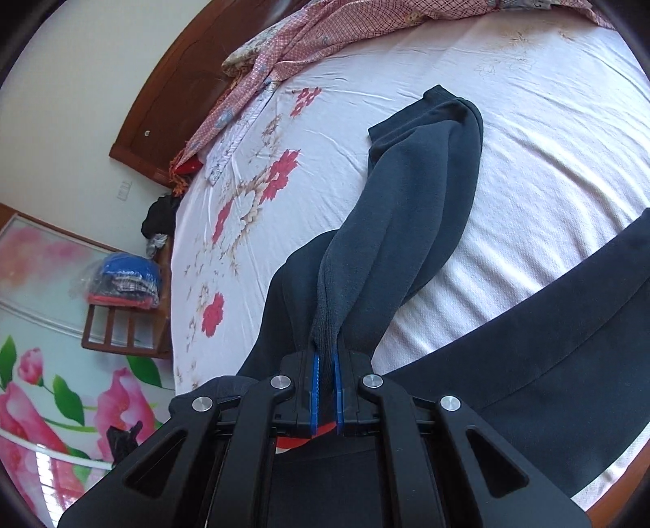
Operator: Is the spot at pixel (209, 127) at a shallower depth than the spot at pixel (373, 254)?
Robot: No.
Operator: How far into the scene is the spot at pixel (261, 368), counting from the camera?
Robot: Approximately 0.201 m.
Operator: need distance the spot at pixel (272, 102) to the spot at pixel (349, 122)
Robot: Approximately 0.484 m.
